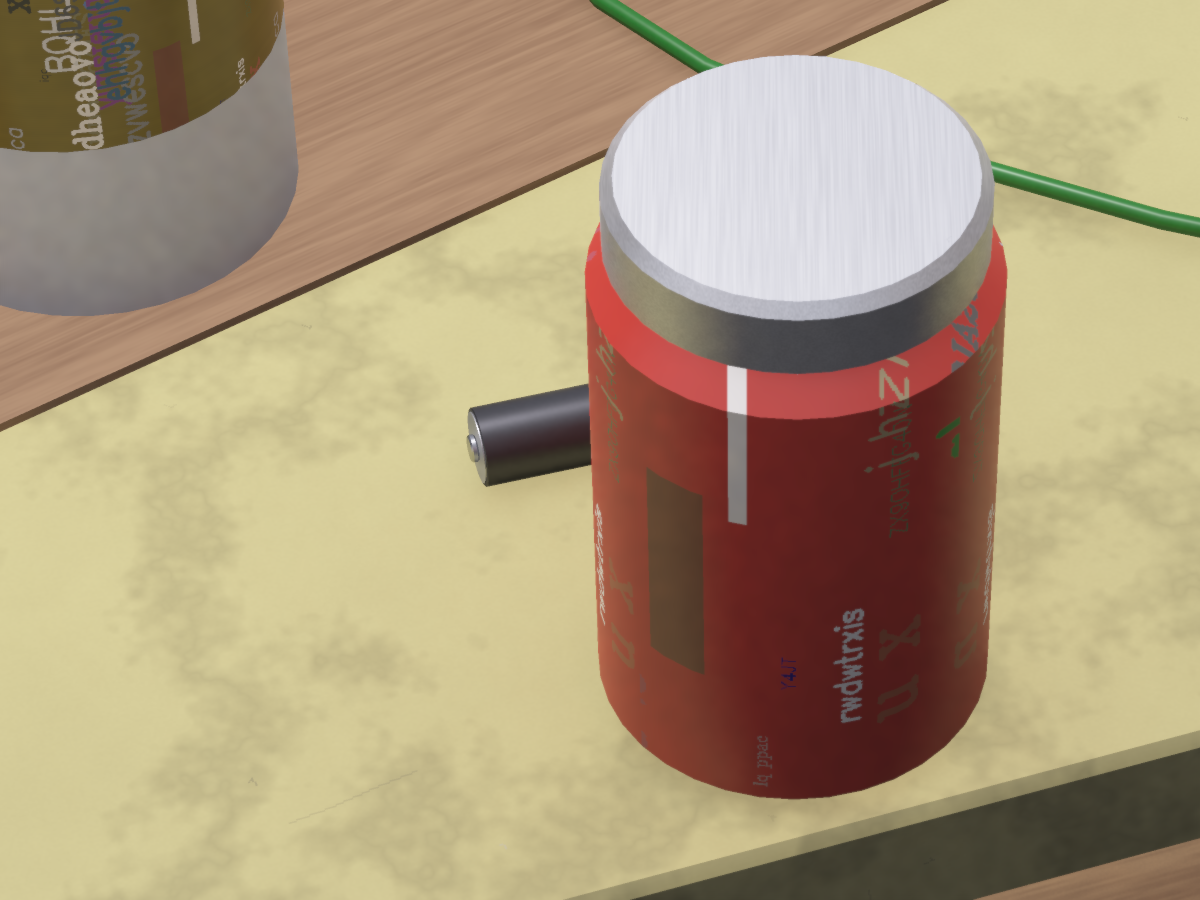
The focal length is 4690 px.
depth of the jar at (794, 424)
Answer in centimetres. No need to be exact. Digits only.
71
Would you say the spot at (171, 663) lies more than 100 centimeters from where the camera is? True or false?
False.
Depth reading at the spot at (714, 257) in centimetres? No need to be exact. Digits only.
70
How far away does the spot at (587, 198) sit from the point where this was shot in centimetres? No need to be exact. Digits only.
88
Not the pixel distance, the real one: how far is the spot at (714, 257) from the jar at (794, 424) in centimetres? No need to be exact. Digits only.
3
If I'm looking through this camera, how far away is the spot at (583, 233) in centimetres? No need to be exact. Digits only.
88
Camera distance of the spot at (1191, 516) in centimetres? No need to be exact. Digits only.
82
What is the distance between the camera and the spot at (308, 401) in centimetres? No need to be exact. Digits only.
85
